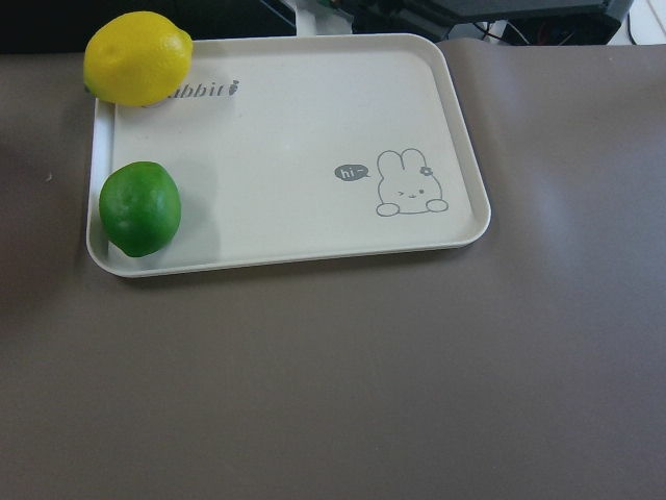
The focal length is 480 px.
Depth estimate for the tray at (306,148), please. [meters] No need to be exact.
~0.39 m.
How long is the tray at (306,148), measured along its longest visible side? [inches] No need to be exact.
~12 in.
